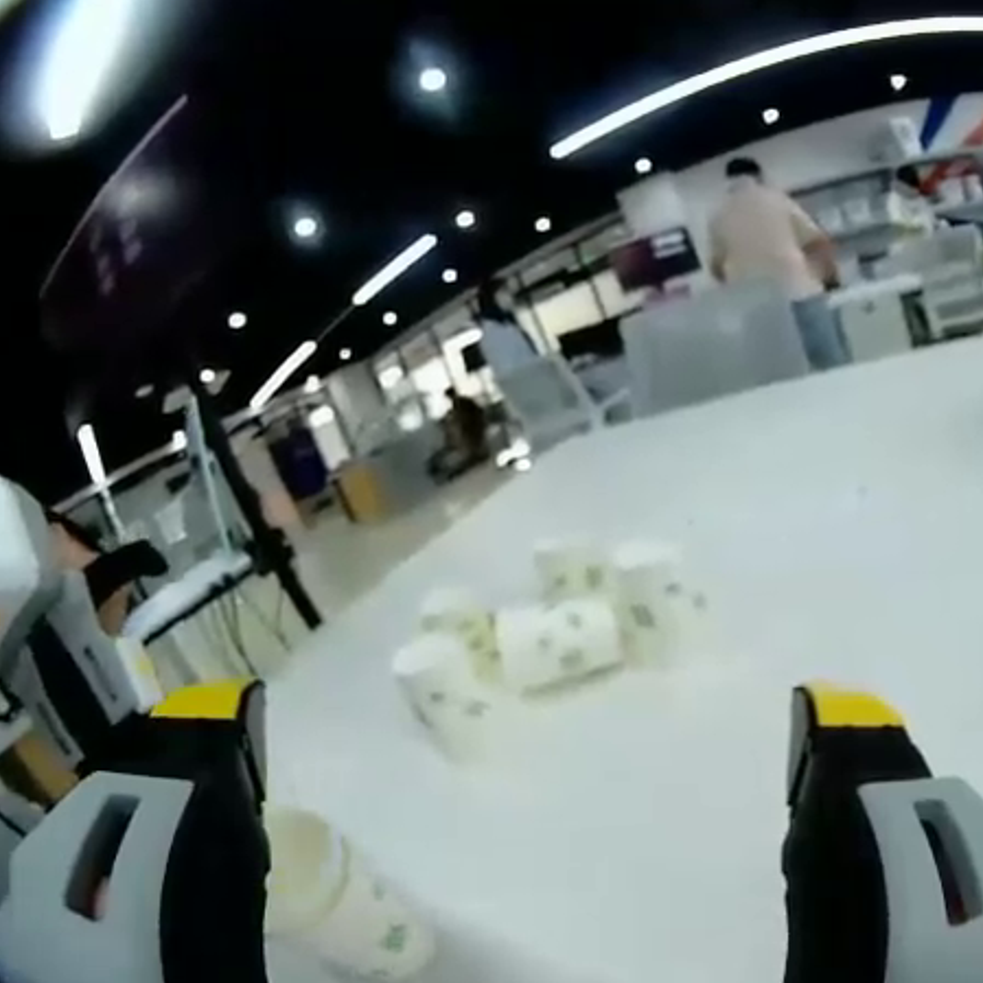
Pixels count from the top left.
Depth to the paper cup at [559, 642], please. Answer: That's 0.306 m.
